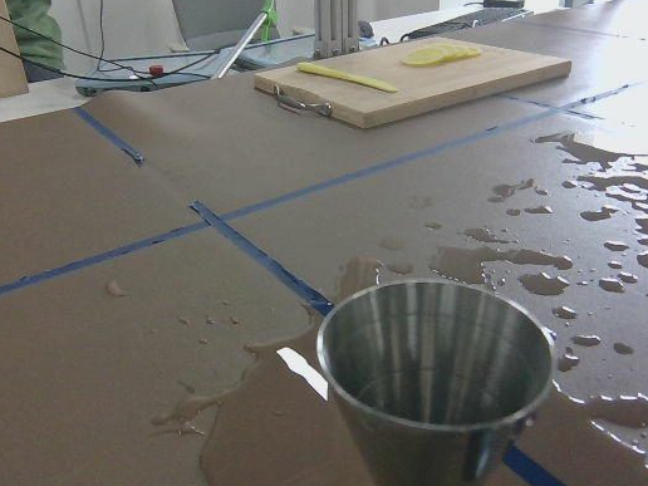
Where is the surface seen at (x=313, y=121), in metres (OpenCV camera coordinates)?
(-0.012, -0.129, 0.623)

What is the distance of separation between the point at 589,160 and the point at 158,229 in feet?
1.170

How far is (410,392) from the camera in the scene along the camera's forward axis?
149 millimetres

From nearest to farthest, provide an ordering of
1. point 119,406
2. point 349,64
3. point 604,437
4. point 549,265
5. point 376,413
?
1. point 376,413
2. point 604,437
3. point 119,406
4. point 549,265
5. point 349,64

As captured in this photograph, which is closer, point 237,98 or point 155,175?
point 155,175

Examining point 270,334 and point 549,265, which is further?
point 549,265

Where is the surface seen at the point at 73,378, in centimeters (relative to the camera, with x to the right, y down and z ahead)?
(-12.5, 6.8, 28.5)

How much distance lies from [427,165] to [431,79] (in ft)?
0.716

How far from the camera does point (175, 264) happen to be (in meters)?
0.378

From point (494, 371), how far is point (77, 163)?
1.646 feet

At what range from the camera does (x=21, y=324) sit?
32.5cm

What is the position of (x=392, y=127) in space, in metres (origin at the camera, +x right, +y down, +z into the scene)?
(0.069, -0.117, 0.596)

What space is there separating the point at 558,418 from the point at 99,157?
46.5 cm

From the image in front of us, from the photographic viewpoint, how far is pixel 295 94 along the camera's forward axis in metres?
0.680

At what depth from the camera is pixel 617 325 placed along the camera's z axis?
0.309 meters

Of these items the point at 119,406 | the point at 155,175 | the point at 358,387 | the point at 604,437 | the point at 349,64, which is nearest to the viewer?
the point at 358,387

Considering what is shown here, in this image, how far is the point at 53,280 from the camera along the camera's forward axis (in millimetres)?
366

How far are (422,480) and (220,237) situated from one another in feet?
0.974

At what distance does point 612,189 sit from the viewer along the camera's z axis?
45.1 cm

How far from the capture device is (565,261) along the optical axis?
0.365 m

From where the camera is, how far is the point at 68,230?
0.424 m

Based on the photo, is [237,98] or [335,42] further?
[335,42]

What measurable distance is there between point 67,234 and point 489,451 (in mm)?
375
